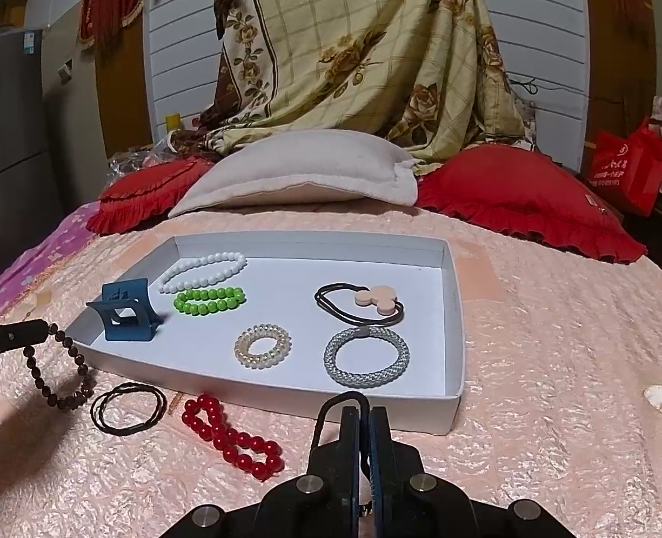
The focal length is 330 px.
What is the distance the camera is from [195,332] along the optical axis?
26.8 centimetres

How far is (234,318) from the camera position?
0.920 feet

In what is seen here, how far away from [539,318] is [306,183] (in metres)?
0.36

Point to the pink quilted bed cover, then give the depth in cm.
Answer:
[542,354], 21.2 cm

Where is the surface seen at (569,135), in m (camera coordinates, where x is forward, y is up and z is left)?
(0.955, 0.559, -0.867)

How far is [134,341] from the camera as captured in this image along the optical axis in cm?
26.5

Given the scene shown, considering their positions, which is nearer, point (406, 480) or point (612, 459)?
point (406, 480)

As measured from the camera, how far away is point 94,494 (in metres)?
0.13

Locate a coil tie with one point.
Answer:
[263, 346]

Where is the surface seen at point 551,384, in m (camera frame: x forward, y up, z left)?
(0.186, -0.074, -0.155)

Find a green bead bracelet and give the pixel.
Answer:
(211, 300)

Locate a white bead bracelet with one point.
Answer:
[204, 271]

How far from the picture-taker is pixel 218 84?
0.98 m

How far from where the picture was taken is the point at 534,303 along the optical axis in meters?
0.27

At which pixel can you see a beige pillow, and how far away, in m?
[299,171], 0.498 m

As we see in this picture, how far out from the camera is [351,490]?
0.227 ft

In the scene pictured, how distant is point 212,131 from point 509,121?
3.196 feet

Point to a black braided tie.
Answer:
(128, 406)

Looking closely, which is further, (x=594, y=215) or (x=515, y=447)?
(x=594, y=215)

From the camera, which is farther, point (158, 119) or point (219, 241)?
point (158, 119)

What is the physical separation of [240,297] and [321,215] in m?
0.24

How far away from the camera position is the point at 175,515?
12.8 cm

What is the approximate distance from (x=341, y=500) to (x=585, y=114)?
141.8 cm
